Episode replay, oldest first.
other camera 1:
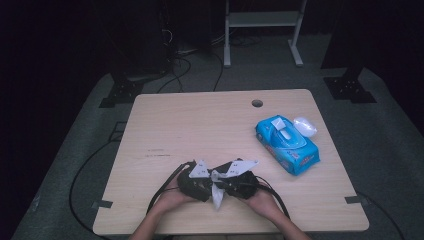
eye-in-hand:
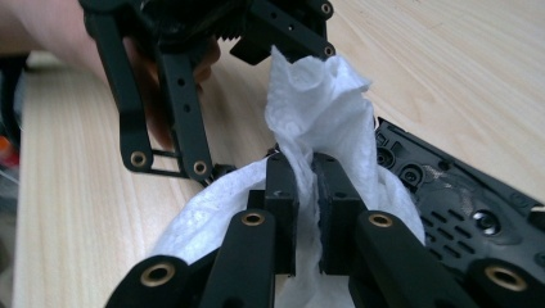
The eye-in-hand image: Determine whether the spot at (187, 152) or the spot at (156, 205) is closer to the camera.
spot at (187, 152)
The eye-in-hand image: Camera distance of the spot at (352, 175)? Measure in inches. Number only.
3.9
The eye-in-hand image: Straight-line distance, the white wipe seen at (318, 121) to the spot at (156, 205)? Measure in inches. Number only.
4.1
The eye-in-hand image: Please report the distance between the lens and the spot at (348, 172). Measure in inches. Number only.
3.9
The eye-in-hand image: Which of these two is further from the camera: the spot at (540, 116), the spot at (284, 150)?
spot at (540, 116)
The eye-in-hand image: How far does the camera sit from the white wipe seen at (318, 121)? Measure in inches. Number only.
3.8
